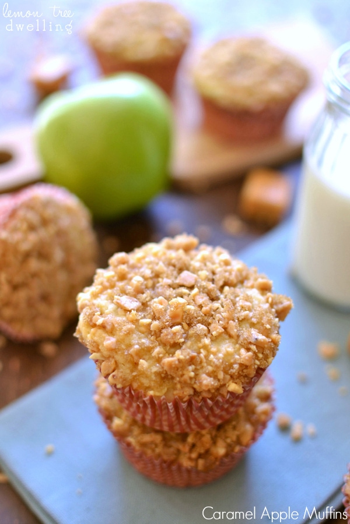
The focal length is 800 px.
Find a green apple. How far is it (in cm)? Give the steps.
Position in the image: (108, 142)
Endpoints: (66, 91), (151, 197)
Size in the image = √((151 − 66)² + (197 − 91)²) = 136 px
Actual size ≈ 7.6 cm
Depth = focal length × actual size / size in the image = 800 × 7.6 / 136 = 44.7 cm
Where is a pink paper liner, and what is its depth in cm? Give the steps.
Position in the image: (181, 410)
Endpoints: (127, 411), (240, 406)
Size in the image = √((240 − 127)² + (411 − 406)²) = 113 px
Actual size ≈ 4.3 cm
Depth = focal length × actual size / size in the image = 800 × 4.3 / 113 = 30.4 cm
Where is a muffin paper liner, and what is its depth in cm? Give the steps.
Position in the image: (178, 470)
Endpoints: (132, 464), (242, 456)
Size in the image = √((242 − 132)² + (464 − 456)²) = 110 px
Actual size ≈ 4.6 cm
Depth = focal length × actual size / size in the image = 800 × 4.6 / 110 = 33.5 cm
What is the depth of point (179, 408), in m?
0.300
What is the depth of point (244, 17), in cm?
65.1
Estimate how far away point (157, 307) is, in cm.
30.5
